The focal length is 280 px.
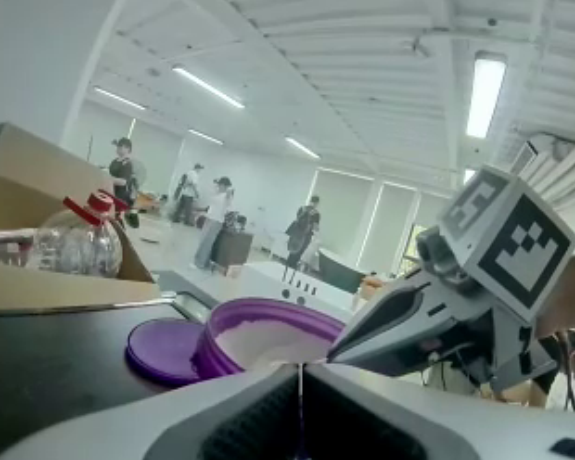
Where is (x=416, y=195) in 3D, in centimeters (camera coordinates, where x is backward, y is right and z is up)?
(-398.2, 194.0, 52.1)

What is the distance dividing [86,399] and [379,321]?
1.077ft

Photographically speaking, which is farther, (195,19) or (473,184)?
(195,19)

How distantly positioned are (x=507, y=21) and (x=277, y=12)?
5.567 ft

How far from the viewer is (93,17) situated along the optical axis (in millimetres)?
910

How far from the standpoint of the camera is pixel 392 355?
178 millimetres

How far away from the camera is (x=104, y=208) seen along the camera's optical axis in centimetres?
65.9

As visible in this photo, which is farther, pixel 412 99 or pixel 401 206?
pixel 401 206

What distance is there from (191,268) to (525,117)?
4580 mm

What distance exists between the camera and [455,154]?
3215mm

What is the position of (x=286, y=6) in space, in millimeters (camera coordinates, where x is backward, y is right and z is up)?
(-1860, -19, 1752)

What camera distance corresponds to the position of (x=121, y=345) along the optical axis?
0.373 metres

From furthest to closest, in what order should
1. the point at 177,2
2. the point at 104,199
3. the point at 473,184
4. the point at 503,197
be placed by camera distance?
the point at 177,2
the point at 104,199
the point at 473,184
the point at 503,197

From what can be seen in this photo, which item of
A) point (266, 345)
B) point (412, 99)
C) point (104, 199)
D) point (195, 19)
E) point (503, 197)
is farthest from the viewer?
point (412, 99)

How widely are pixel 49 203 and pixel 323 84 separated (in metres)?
3.018

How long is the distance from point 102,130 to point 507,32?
17.885ft

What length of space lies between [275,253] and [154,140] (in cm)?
272.4

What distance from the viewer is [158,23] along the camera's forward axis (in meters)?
2.452

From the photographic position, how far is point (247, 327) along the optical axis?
29.0cm

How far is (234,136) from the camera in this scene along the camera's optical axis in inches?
170.61

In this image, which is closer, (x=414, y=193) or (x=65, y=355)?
(x=65, y=355)

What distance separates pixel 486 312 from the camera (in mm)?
140

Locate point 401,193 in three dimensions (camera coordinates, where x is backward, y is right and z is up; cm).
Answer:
(-404.2, 172.3, 55.1)
